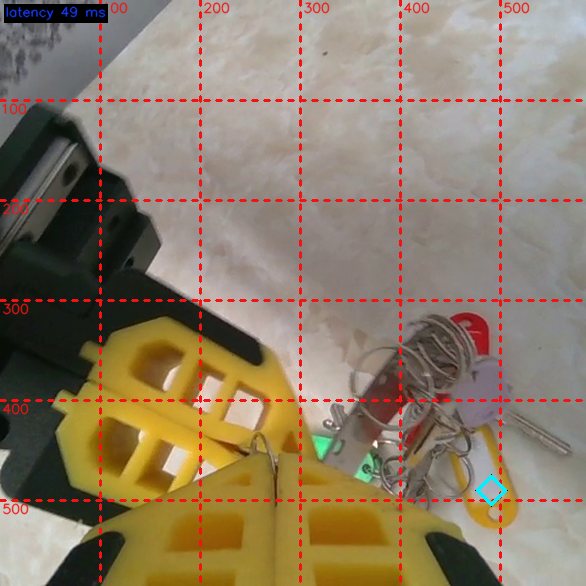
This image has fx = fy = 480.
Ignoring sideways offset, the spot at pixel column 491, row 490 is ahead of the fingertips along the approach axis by 8.9 cm.
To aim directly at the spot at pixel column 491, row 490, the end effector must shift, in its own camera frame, down.
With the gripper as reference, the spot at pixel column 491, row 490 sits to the right.
